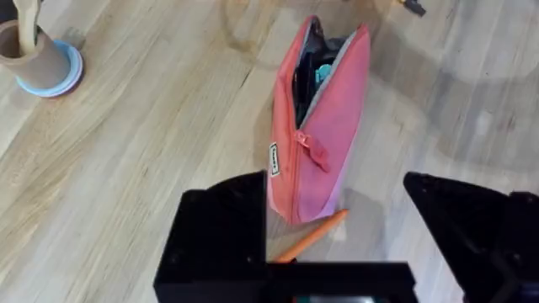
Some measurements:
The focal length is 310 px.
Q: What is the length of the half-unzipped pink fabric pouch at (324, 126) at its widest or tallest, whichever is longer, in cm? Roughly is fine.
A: roughly 23 centimetres
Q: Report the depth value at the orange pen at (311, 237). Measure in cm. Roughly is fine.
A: roughly 35 centimetres
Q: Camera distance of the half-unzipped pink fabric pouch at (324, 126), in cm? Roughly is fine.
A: roughly 31 centimetres
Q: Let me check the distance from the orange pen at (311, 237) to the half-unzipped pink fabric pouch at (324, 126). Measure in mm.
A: roughly 130 millimetres
